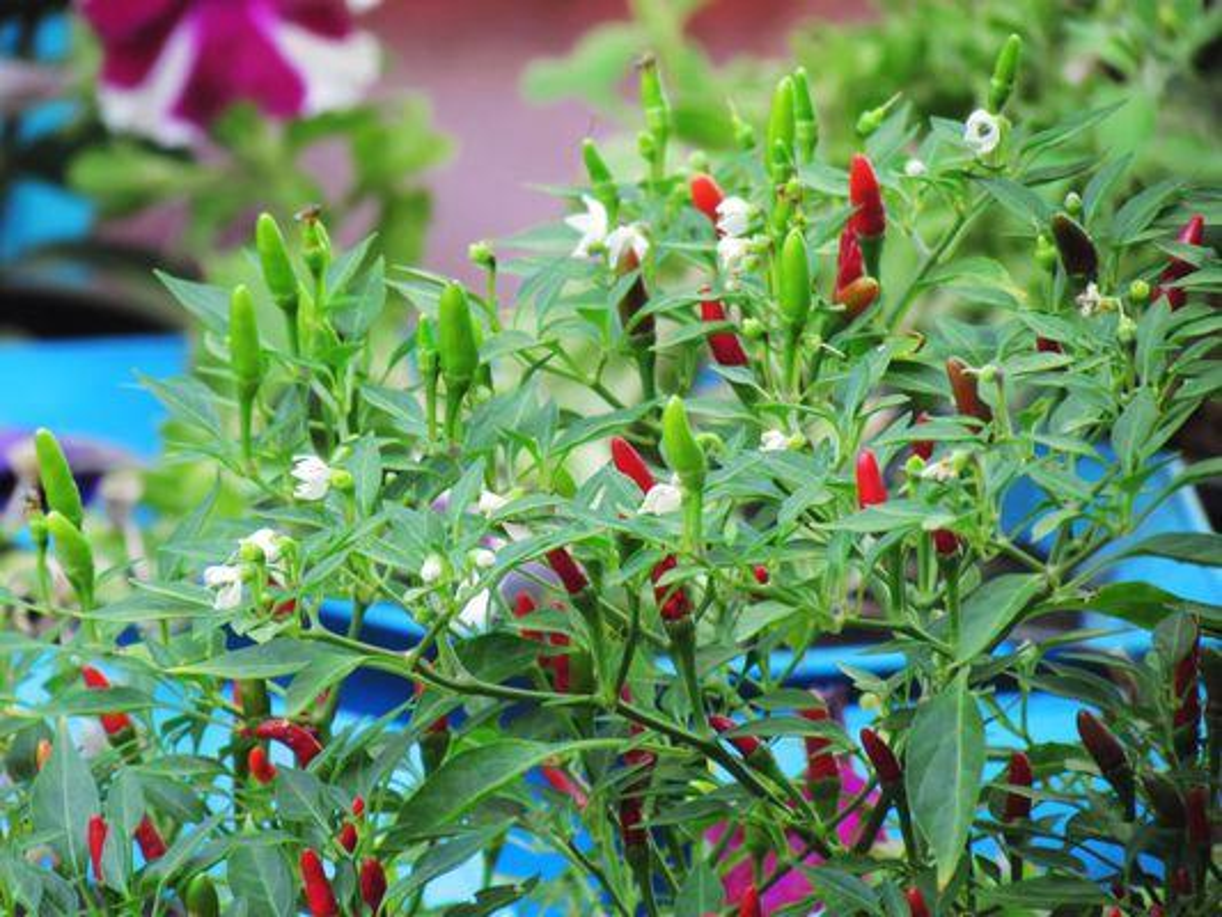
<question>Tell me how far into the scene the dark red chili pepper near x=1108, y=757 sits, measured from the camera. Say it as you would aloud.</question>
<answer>Sixty-eight centimetres</answer>
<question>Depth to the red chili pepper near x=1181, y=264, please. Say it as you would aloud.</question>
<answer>Seventy-four centimetres</answer>
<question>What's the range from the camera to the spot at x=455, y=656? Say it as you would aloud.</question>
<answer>Sixty-six centimetres</answer>
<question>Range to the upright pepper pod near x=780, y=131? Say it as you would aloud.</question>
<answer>Seventy-four centimetres</answer>
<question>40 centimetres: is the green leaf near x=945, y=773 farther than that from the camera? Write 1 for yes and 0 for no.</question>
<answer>1</answer>
